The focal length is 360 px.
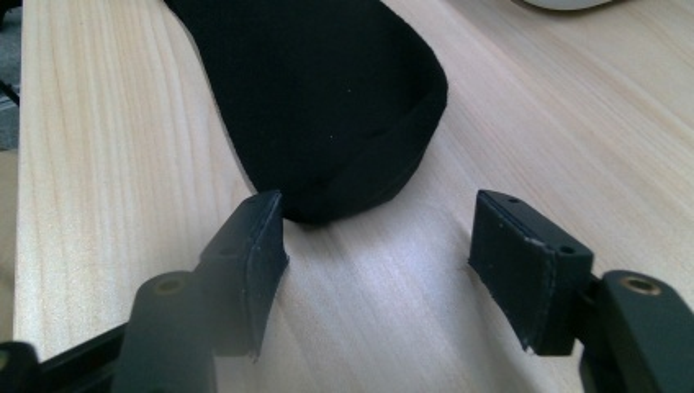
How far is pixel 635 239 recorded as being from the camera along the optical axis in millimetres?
110

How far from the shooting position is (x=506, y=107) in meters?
0.138

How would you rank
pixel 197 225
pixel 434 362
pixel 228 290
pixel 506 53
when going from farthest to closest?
pixel 506 53 > pixel 197 225 > pixel 434 362 > pixel 228 290

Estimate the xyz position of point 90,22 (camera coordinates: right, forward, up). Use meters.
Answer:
(-0.124, 0.172, 0.085)

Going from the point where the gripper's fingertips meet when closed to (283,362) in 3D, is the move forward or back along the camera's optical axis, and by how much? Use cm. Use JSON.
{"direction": "back", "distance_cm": 1.8}

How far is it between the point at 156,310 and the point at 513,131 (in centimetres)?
12.7

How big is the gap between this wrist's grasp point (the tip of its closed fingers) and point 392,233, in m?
0.007

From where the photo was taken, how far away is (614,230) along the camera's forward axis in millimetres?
111

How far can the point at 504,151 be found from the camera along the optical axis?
128 mm

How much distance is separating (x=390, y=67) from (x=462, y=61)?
0.108 feet

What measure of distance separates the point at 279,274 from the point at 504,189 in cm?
7.9

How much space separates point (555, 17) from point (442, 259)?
0.451 feet

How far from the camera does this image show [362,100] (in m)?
0.140

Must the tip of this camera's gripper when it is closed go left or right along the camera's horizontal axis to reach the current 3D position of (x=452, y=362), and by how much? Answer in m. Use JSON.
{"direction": "right", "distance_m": 0.019}

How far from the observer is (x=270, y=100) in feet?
0.464

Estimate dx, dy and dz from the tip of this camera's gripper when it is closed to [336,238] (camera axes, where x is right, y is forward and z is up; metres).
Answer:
(-0.012, 0.000, -0.005)

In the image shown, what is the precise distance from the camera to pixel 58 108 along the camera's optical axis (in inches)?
5.63

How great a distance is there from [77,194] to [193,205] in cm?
4.2

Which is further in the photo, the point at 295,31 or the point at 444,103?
the point at 295,31

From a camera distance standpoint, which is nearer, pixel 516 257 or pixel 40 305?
pixel 516 257

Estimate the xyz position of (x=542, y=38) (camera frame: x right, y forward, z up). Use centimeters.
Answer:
(8.9, 15.9, 7.2)

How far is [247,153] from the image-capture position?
0.129 m

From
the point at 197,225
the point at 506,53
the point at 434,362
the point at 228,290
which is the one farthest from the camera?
the point at 506,53

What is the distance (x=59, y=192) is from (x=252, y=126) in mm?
70

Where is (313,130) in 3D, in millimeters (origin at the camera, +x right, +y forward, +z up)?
(-12, 133, 25)

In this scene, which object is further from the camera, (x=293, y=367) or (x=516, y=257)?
(x=293, y=367)

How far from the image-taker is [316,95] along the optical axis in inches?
5.61
